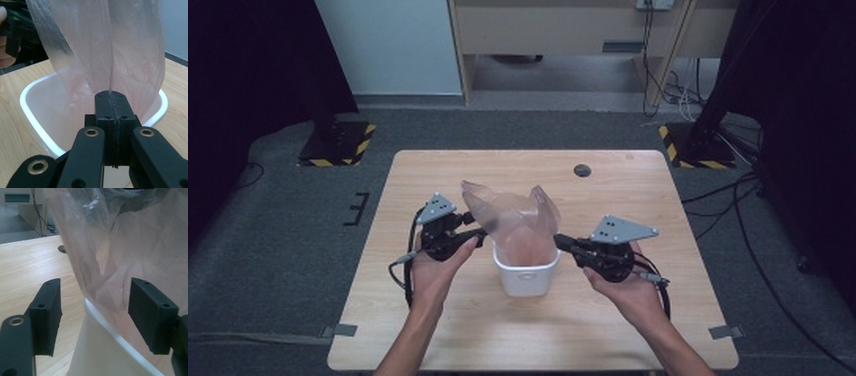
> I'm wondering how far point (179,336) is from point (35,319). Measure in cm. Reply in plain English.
distance from point (35,319) to point (179,336) is roughly 5.8 centimeters
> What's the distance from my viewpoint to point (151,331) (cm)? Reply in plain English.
In camera coordinates, point (151,331) has a depth of 7.9 centimeters.
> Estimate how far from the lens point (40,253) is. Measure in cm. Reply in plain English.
The z-distance from the camera to point (40,253) is 44.4 centimeters.
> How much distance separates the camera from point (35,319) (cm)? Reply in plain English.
Seen from the camera, point (35,319) lies at a depth of 7.0 centimeters.
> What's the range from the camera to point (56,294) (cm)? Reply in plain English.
Point (56,294) is at a depth of 8.5 centimeters.
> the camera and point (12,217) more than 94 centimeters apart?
yes
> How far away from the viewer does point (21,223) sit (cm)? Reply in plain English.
In camera coordinates, point (21,223) has a depth of 179.6 centimeters.
